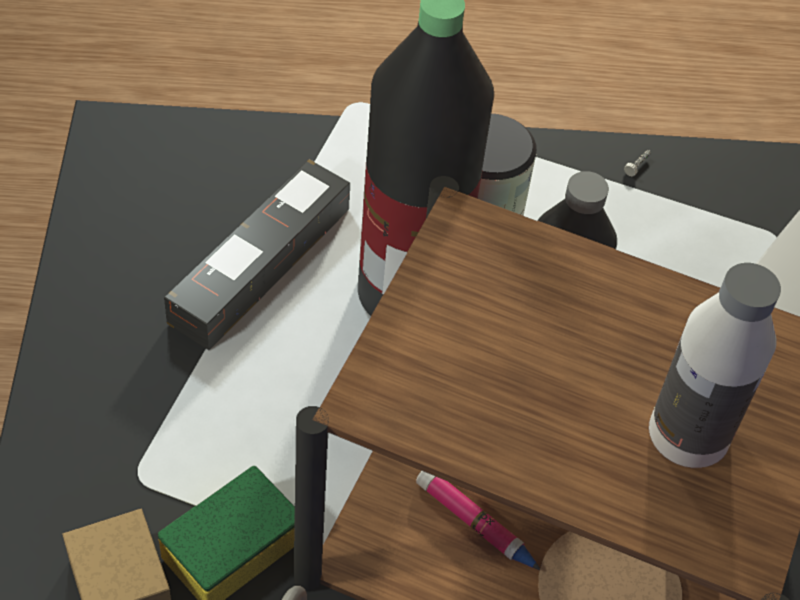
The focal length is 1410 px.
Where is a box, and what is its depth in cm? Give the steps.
Position in the image: (257, 254)
Edges: (179, 331), (336, 174)
Size in the image = sqrt((336 - 179)**2 + (331 - 174)**2) = 222 px
Real size ~ 19.5 cm
Distance from the camera = focal length * real size / size in the image = 1410 * 19.5 / 222 = 123.9 cm
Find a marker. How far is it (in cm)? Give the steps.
Position in the image: (476, 518)
Edges: (421, 473), (539, 569)
Size in the image = sqrt((539 - 421)**2 + (569 - 473)**2) = 152 px
Real size ~ 11.2 cm
Distance from the camera = focal length * real size / size in the image = 1410 * 11.2 / 152 = 103.9 cm
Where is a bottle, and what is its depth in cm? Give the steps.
Position in the image: (717, 368)
Edges: (678, 345), (759, 382)
Size in the image = sqrt((759 - 678)**2 + (382 - 345)**2) = 89 px
Real size ~ 4.8 cm
Distance from the camera = focal length * real size / size in the image = 1410 * 4.8 / 89 = 76.0 cm
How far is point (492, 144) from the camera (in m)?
1.144
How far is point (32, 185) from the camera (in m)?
2.304
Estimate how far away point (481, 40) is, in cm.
258.6
